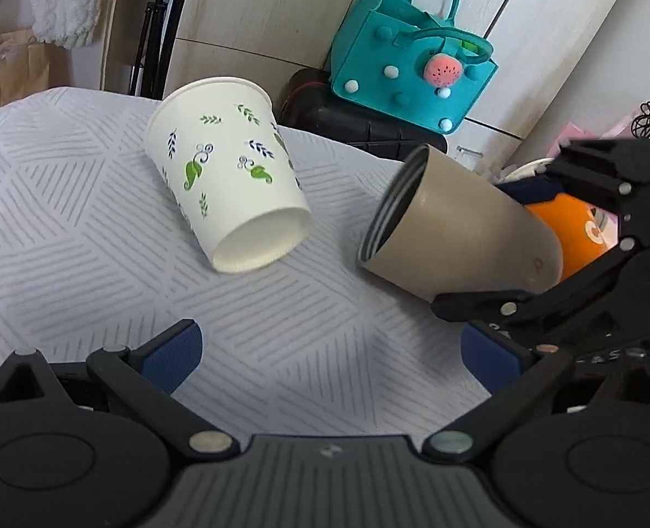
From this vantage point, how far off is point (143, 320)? I'd estimate 166 mm.
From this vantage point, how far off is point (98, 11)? I'd estimate 666 mm.
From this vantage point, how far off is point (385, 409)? I'd estimate 186 mm.
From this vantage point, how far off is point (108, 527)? I'd estimate 40 mm.
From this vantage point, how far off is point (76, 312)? I'd estimate 152 mm.
